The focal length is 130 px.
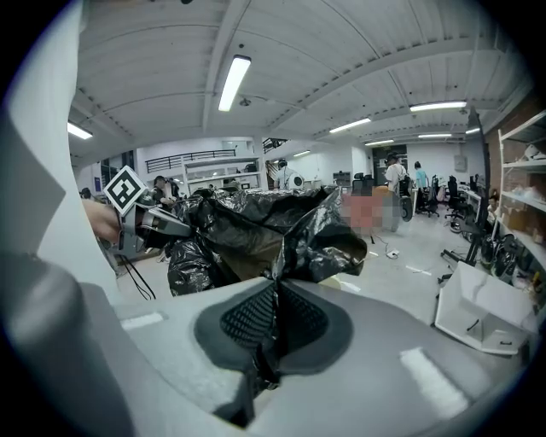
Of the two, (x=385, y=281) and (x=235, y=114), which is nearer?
(x=385, y=281)

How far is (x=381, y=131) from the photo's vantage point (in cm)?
373.7

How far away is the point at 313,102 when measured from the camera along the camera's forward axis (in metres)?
2.090

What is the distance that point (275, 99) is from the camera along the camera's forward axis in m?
2.207

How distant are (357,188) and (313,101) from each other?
2719mm

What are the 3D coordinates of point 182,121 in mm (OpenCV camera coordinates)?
(-2192, -2241, 2250)

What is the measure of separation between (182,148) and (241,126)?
650.9cm

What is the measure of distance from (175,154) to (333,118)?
918.2 cm

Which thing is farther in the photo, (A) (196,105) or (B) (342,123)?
(B) (342,123)

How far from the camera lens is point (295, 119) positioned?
329.1 centimetres

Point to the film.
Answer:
(275, 303)

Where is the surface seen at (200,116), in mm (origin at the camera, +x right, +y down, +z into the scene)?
(-1717, -2321, 2312)

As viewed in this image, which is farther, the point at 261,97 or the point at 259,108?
the point at 259,108

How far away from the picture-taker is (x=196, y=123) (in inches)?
100.28

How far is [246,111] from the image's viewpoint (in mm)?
2568

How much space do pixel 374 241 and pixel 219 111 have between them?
164.20 inches

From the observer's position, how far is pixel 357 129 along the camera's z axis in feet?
12.775

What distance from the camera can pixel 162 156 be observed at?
6.425 meters
